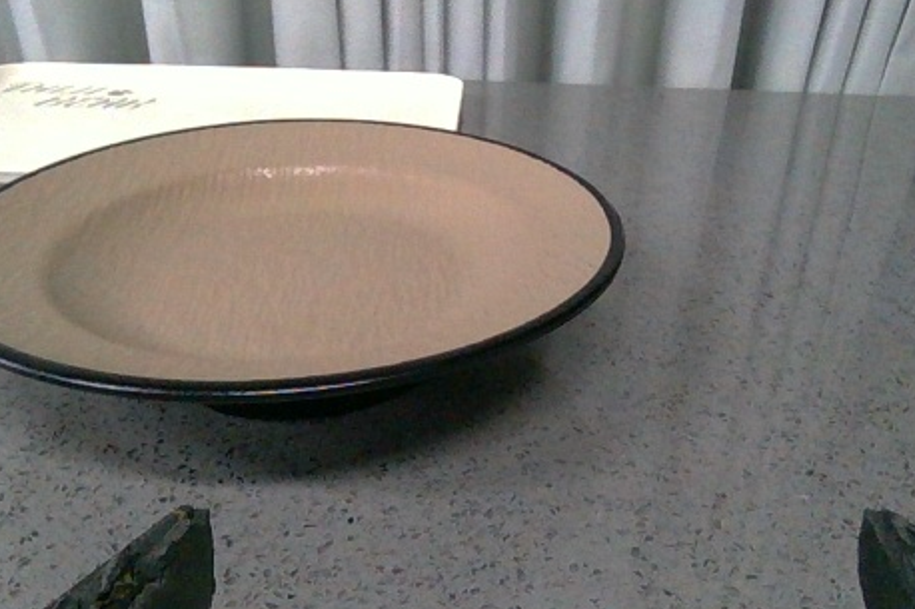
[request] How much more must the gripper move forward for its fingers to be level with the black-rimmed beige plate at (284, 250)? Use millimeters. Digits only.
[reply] 213
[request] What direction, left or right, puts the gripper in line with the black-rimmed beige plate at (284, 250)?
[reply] left
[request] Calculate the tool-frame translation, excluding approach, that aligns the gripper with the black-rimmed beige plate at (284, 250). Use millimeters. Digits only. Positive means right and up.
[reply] [-75, -51]
